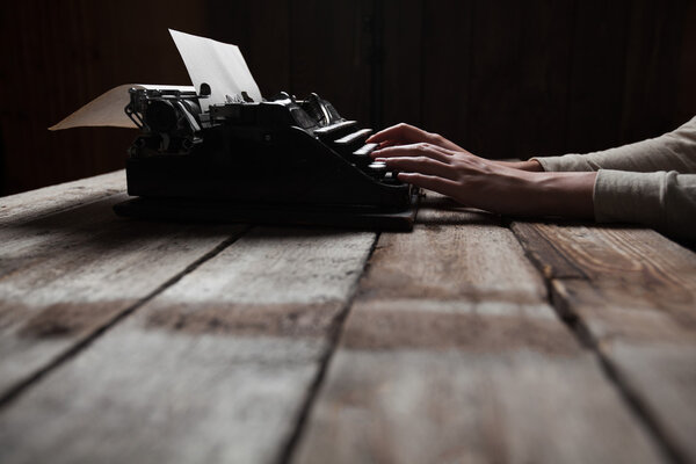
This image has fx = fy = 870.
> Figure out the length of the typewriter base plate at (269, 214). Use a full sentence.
The longest visible dimension of the typewriter base plate at (269, 214) is 30.1 centimetres.
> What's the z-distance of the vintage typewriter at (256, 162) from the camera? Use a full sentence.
Judging by eye, the vintage typewriter at (256, 162) is 89.6 centimetres from the camera.
